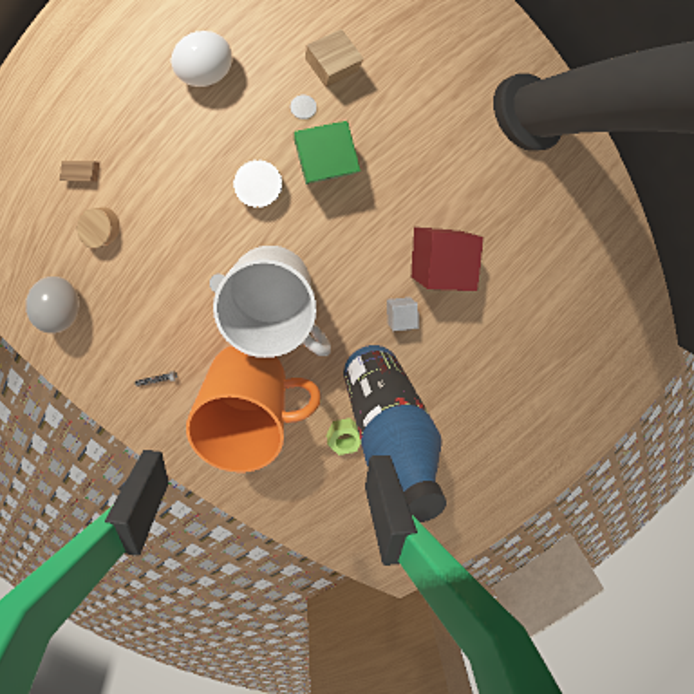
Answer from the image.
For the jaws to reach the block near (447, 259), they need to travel 15.1 centimetres to the right, 5.5 centimetres up and 21.1 centimetres forward.
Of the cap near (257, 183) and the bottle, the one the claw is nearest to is the bottle.
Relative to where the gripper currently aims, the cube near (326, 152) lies 3.8 centimetres to the right and 14.4 centimetres up.
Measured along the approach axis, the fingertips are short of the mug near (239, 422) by 24.4 centimetres.
